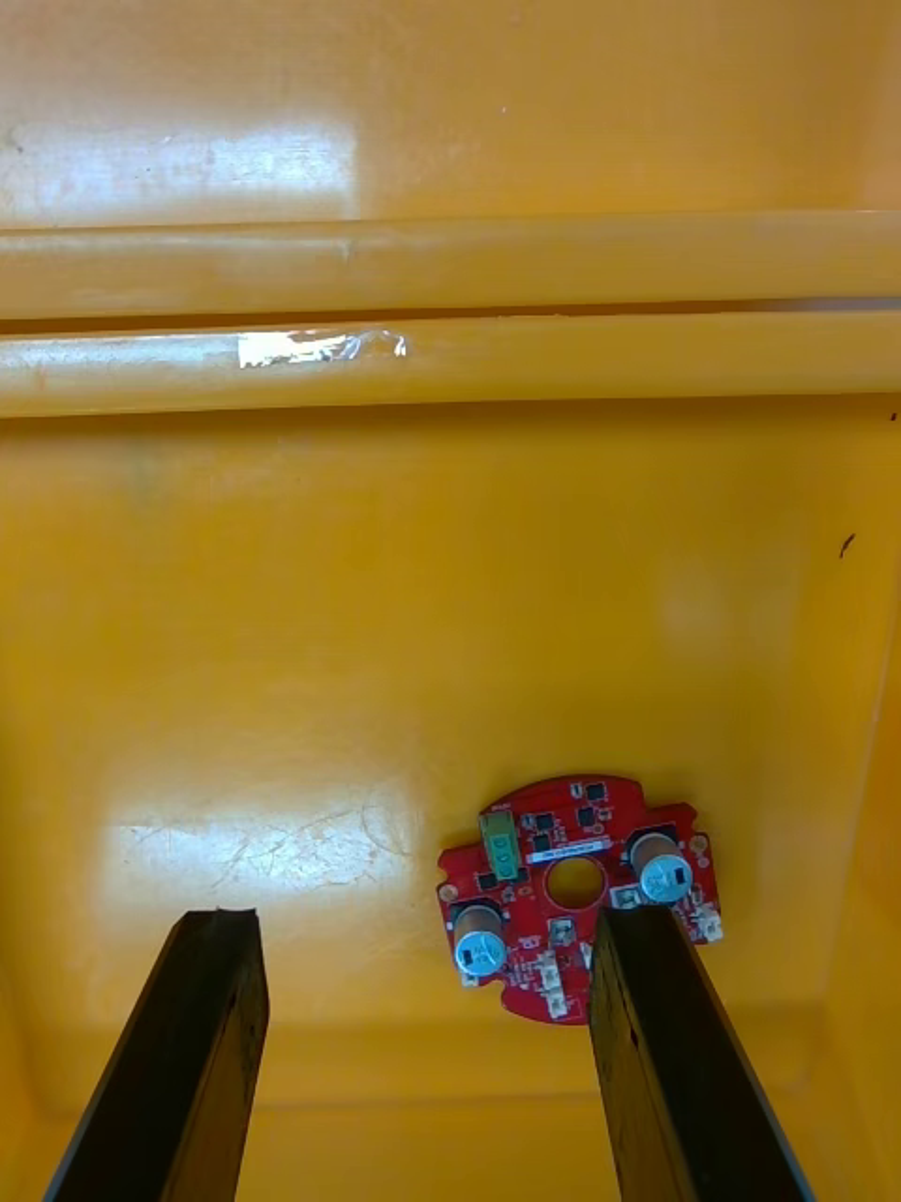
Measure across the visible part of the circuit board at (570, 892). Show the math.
True size ≈ 9.1 cm
Edges: (457, 964), (696, 814)
Apparent size = √((696 − 457)² + (964 − 814)²) = 282 px
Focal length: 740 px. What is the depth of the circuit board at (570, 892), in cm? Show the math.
Depth = focal length × true size ÷ apparent size = 740 × 9.1 ÷ 282 = 23.9 cm
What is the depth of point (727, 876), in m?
0.253
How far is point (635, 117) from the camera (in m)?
0.181
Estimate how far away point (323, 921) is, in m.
0.257
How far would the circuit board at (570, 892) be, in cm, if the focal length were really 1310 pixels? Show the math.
Depth = focal length × true size ÷ apparent size = 1310 × 9.1 ÷ 282 = 42.3 cm
